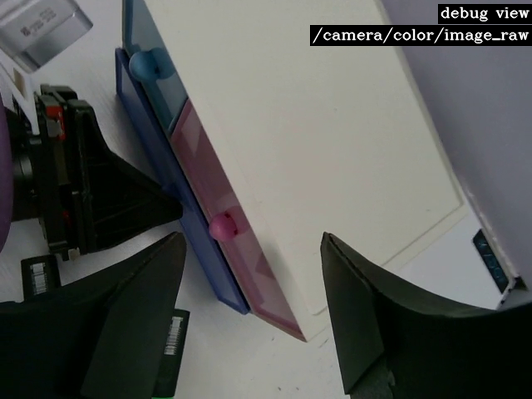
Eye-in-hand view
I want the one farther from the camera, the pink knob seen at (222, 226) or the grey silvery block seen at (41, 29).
The pink knob.
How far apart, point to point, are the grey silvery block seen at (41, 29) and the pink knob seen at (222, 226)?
About 5.4 inches.
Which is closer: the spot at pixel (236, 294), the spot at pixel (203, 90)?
The spot at pixel (203, 90).
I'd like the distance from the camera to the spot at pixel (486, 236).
About 21.1 inches.
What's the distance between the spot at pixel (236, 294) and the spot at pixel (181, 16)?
About 7.5 inches.
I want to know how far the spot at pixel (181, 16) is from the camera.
About 6.9 inches.
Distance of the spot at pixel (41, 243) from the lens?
About 10.5 inches.
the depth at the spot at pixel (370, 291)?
About 3.3 inches.
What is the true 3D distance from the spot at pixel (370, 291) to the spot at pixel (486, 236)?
About 22.3 inches.
